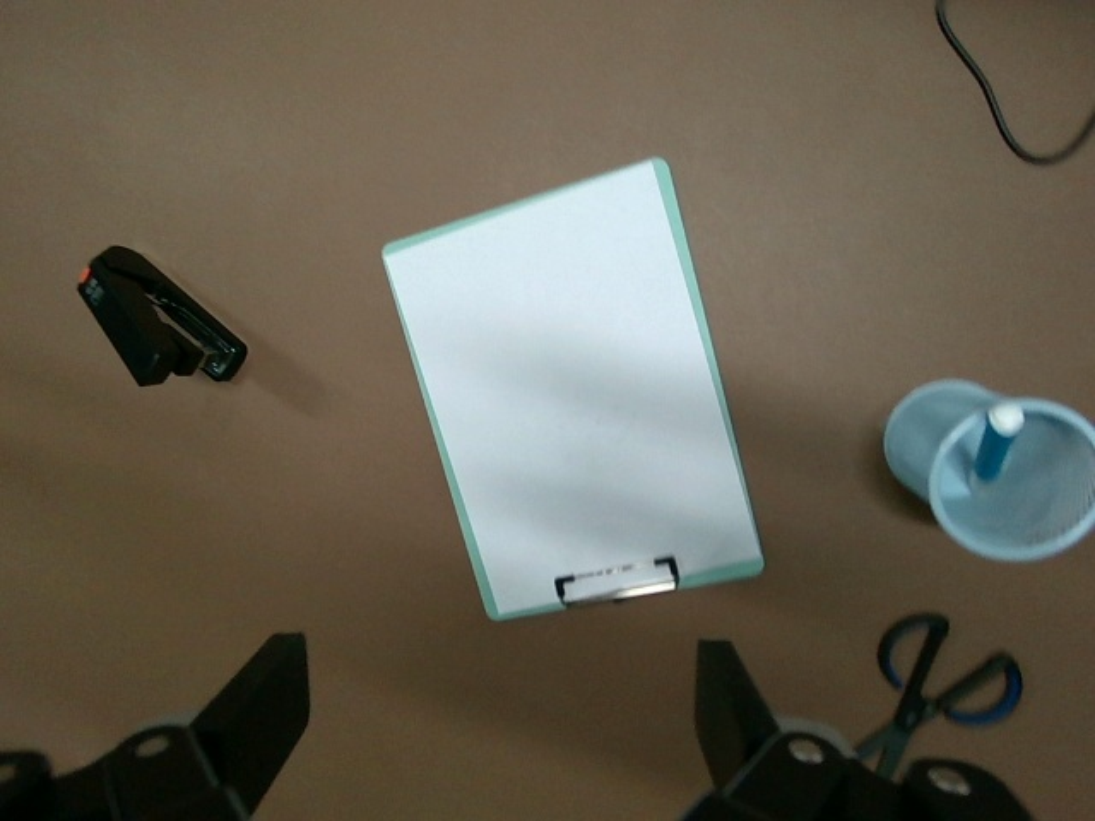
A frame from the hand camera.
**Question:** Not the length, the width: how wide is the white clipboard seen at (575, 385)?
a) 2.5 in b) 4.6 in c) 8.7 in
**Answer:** c

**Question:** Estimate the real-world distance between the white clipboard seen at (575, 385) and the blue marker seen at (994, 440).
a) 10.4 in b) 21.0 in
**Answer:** a

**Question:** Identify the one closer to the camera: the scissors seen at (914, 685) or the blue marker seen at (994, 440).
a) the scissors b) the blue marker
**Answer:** b

